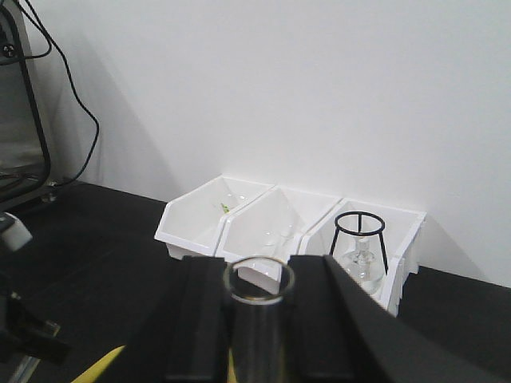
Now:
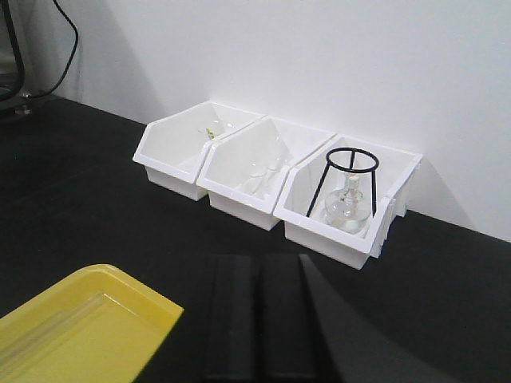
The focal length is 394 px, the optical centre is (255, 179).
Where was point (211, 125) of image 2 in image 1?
[225, 199]
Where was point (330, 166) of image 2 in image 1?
[340, 231]
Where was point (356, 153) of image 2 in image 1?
[363, 216]
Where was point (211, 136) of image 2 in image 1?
[226, 209]
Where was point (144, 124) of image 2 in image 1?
[162, 202]
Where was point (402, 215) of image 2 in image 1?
[415, 271]
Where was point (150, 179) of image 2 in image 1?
[171, 255]
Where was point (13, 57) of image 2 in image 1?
[40, 150]
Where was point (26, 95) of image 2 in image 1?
[52, 184]
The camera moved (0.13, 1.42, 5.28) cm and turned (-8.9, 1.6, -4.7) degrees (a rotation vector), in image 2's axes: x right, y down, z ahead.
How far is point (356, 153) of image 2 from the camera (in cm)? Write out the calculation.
Same point in image 1: (363, 216)
Lens distortion: small
Corrected for the turn = (363, 216) rotated by (8.9, -1.6, 4.7) degrees = (350, 163)
Disparity in y = 163 - 153 = 10 px
Pixels from centre = 163 - 179 = -16 px
Depth = (focal length * move down - pixels from centre * move ahead) / disparity = (394 * 1.42 - (-16) * 5.28) / 10 = (559.48 - (-84.48)) / 10 = 643.96 / 10 = 64.4 cm
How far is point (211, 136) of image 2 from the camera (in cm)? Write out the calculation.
Same point in image 1: (226, 209)
Lens distortion: small
Corrected for the turn = (226, 209) rotated by (8.9, -1.6, 4.7) degrees = (215, 145)
Disparity in y = 145 - 136 = 9 px, too small to triangulate
Depth by eye: about 86.2 cm
